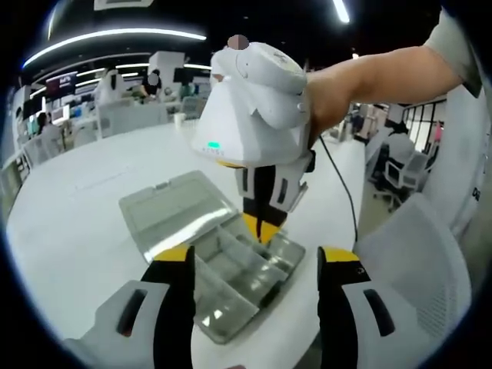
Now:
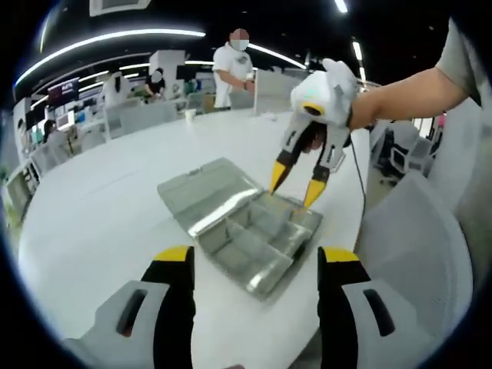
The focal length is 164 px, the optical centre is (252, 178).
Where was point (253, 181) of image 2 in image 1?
[227, 200]
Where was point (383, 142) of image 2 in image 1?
[378, 156]
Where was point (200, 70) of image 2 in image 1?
[198, 74]
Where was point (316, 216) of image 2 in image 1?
[297, 248]
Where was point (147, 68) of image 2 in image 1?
[146, 68]
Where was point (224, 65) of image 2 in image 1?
[221, 70]
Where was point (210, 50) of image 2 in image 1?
[209, 54]
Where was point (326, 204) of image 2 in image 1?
[313, 228]
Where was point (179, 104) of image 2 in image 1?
[174, 107]
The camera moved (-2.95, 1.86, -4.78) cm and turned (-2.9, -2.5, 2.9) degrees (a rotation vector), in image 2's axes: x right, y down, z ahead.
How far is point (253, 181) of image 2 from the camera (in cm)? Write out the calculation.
In image 1: (227, 200)
Lens distortion: small
Corrected for the turn = (227, 200) rotated by (2.9, 2.5, -2.9) degrees = (235, 193)
Shift in x = 235 − 253 = -18 px
Pixels from centre = 235 − 252 = -17 px
Depth = (focal length × move right − pixels from centre × move ahead) ÷ shift = (164 × (-2.95) − (-17) × (-4.78)) ÷ (-18) = (-483.8 − 81.26) ÷ (-18) = -565.06 ÷ (-18) = 31.4 cm
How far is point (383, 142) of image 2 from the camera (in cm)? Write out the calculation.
In image 1: (378, 156)
Lens distortion: too large to triangulate
Estimated depth ≈ 204.5 cm
